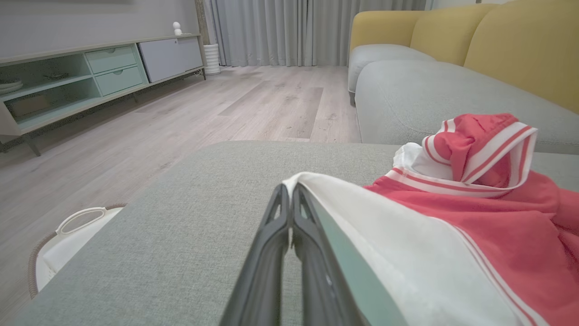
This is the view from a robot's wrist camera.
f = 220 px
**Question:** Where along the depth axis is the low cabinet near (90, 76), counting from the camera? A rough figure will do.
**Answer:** around 5 feet

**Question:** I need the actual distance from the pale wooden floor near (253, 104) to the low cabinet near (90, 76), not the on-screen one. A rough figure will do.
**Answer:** around 4 feet

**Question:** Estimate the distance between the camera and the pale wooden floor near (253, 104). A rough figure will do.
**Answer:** around 6 feet

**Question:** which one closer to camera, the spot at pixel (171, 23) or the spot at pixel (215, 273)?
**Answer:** the spot at pixel (215, 273)

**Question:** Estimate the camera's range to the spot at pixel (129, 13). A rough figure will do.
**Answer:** around 6 feet

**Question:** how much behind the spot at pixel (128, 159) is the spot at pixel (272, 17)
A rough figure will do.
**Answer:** around 7 feet

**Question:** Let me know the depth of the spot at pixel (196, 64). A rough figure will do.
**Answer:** around 8 feet

